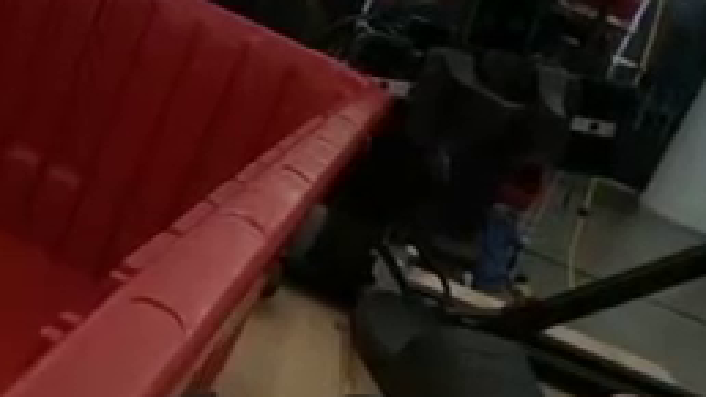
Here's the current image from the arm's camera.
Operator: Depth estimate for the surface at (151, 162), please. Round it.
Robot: Roughly 55cm
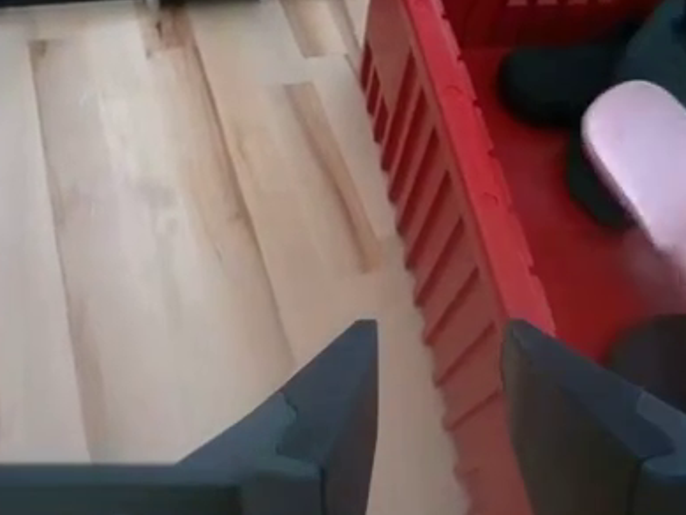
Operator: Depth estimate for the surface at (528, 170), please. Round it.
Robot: Roughly 51cm
